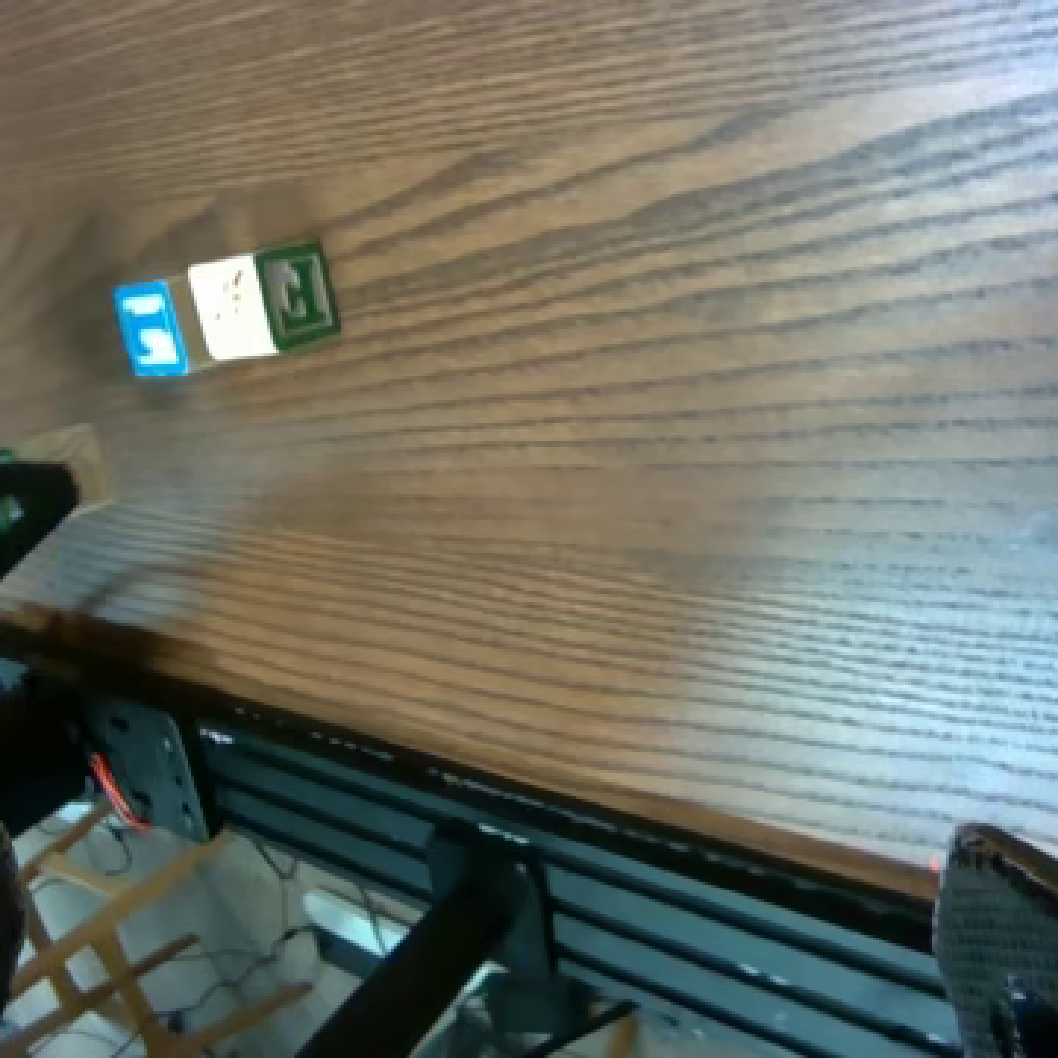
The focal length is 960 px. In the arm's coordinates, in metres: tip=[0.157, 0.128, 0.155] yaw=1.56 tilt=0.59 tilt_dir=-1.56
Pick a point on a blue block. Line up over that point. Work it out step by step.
Blue block: pixel (145, 307)
Spot straight below the gripper: (874, 424)
Gap right in the image ≈ -0.227 m
Gap up in the image ≈ 0.004 m
Image right, in the arm's axes = (cos(yaw), sin(yaw)) = (cos(1.56), sin(1.56)) = (0.011, 1.000)
Image up, in the arm's axes = (-sin(yaw), cos(yaw)) = (-1.000, 0.011)
Move = gap right × image right + gap up × image up = -0.227 × (0.011, 1.000) + 0.004 × (-1.000, 0.011) = (-0.006, -0.227) m
Target = tip + move = (0.157, 0.128) + (-0.006, -0.227) = (0.151, -0.099) m
Distance to move = √((-0.006)² + (-0.227)²) = 0.227 m
Lined up already (within 0.02 m)? 0.227 ≥ 0.02, so no
